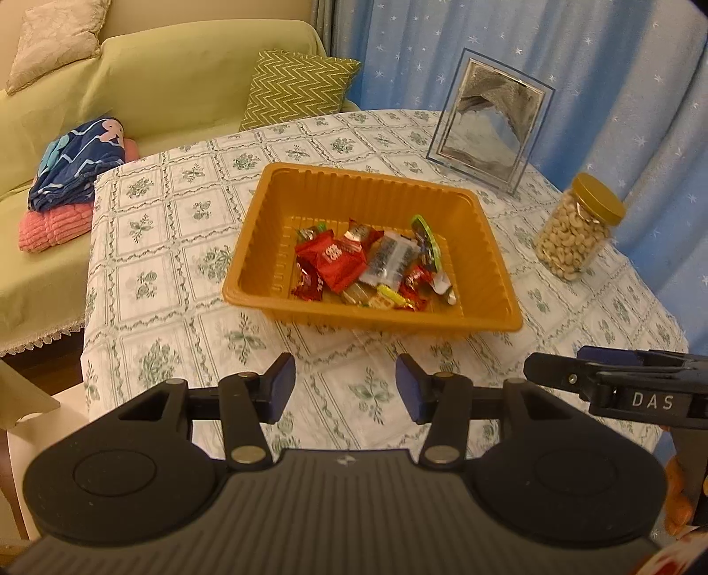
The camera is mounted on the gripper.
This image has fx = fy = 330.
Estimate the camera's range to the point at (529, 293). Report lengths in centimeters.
39 centimetres

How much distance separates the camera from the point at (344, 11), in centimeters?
104 centimetres

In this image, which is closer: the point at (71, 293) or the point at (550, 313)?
the point at (550, 313)

